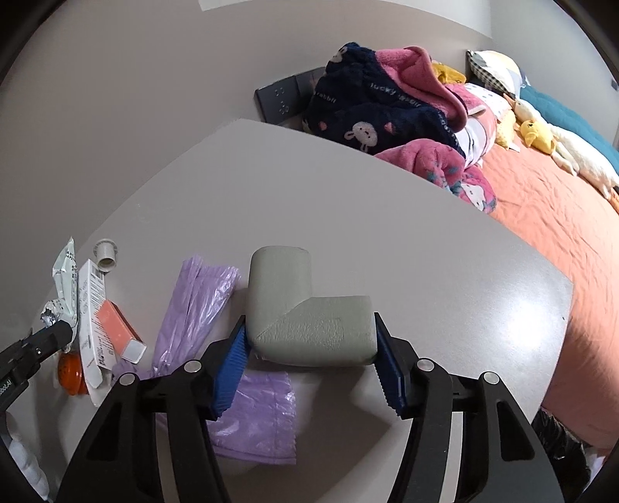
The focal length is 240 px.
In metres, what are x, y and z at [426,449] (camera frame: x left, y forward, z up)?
(-0.029, 0.039, -0.047)

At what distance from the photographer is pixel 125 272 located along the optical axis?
191mm

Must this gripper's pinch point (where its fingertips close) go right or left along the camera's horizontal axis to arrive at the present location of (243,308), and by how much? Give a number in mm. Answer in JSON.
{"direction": "left", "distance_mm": 44}

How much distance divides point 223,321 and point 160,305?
0.065 m

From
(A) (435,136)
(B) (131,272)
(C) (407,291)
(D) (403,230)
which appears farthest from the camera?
(A) (435,136)

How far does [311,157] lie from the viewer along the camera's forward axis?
0.227m

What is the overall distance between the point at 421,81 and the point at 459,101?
0.064m

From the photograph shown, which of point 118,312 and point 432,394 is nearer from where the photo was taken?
point 432,394

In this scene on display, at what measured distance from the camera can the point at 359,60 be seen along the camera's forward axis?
0.887ft

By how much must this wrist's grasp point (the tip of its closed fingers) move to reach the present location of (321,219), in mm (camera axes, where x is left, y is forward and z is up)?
(-8, 49, 68)

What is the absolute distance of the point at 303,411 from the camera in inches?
4.24

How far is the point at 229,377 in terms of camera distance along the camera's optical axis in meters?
0.078

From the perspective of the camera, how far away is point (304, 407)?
0.109 meters

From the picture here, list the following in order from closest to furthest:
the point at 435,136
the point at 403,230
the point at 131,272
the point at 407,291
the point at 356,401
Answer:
the point at 356,401, the point at 407,291, the point at 403,230, the point at 131,272, the point at 435,136

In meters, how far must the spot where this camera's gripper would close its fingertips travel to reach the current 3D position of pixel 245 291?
0.053

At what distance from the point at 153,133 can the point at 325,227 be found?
11.97 inches

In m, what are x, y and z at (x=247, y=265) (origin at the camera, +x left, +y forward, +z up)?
(0.044, 0.166, -0.004)

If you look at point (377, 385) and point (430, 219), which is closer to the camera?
point (377, 385)

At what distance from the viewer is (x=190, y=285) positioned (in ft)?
0.505

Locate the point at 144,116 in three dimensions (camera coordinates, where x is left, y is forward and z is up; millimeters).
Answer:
(236, 228, 206)

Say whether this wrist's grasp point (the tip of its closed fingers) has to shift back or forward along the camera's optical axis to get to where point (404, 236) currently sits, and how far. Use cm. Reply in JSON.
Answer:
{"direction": "forward", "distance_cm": 2.7}

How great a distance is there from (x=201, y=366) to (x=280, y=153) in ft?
0.761

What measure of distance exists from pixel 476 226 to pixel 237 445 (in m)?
0.214

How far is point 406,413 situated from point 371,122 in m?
0.354

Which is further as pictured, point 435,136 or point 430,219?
point 435,136

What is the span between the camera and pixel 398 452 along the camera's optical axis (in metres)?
0.085

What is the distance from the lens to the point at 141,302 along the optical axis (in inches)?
6.54
